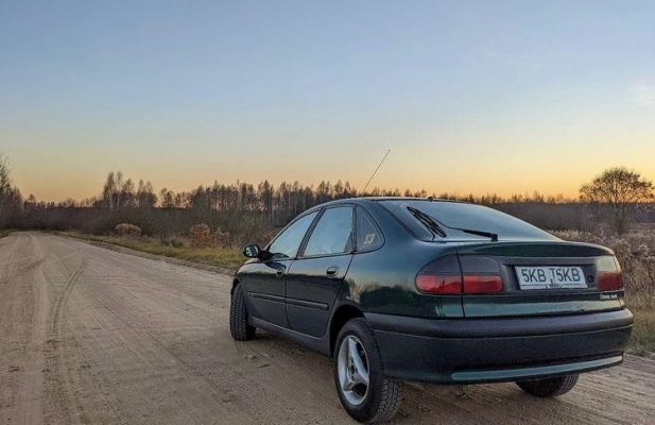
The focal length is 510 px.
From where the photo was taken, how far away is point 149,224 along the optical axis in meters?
51.1

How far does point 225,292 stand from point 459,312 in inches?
320

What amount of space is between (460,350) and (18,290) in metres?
10.5

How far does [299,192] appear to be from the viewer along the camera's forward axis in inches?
3091

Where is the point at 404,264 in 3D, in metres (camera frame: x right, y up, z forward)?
(0.48, -0.32, 3.16)

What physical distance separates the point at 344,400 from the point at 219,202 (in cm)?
3414

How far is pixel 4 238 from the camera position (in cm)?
4578

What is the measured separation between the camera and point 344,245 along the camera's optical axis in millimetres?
4012

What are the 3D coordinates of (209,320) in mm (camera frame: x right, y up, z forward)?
(-1691, -1546, 7273)

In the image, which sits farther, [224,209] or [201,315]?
[224,209]

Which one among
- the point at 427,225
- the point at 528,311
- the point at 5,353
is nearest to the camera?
the point at 528,311

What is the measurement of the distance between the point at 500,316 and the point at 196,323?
503 cm

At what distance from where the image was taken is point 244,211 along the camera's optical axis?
3497 centimetres

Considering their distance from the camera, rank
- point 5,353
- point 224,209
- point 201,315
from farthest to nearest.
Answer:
1. point 224,209
2. point 201,315
3. point 5,353

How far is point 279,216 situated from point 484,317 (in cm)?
4401

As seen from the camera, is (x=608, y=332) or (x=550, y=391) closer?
(x=608, y=332)

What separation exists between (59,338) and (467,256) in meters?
5.20

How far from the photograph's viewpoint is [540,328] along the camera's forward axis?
118 inches

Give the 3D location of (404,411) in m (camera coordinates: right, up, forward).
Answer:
(0.55, -1.42, 3.61)

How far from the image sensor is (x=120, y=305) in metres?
8.54

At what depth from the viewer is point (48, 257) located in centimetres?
2048

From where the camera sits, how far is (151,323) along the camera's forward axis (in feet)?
22.9

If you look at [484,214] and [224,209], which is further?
[224,209]
